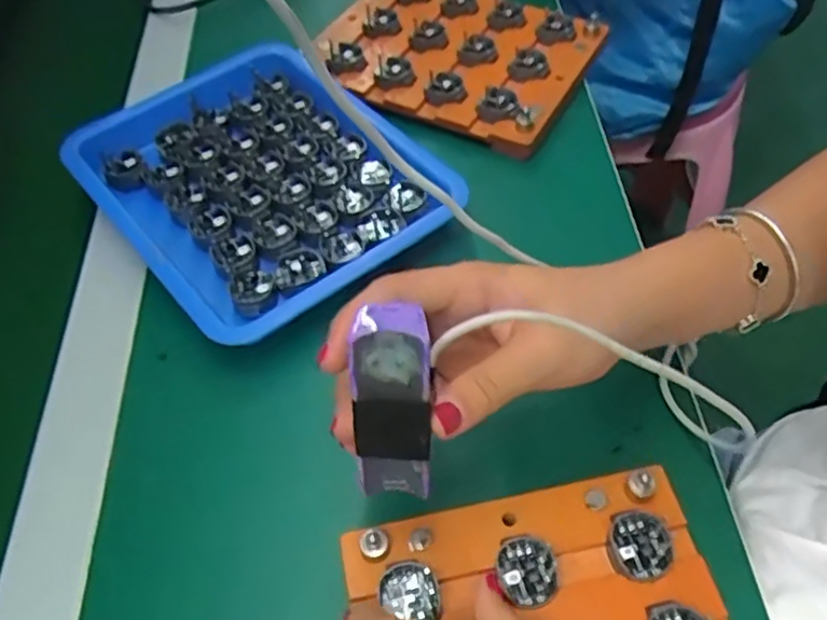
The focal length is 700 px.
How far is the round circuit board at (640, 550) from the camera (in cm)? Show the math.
Endpoints: (639, 510), (639, 581)
Real size ≈ 3.0 cm
Size in pixels = 581 - 510 = 71 px
Distance = focal length · real size / size in pixels = 700 · 3.0 / 71 = 29.6 cm
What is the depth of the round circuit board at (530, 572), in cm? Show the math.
Endpoints: (526, 535), (526, 608)
Real size ≈ 3.1 cm
Size in pixels = 608 - 535 = 73 px
Distance = focal length · real size / size in pixels = 700 · 3.1 / 73 = 29.7 cm
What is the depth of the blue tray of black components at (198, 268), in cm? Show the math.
Endpoints: (59, 152), (467, 198)
Real size ≈ 25.0 cm
Size in pixels = √((467 - 59)² + (198 - 152)²) = 411 px
Distance = focal length · real size / size in pixels = 700 · 25.0 / 411 = 42.6 cm
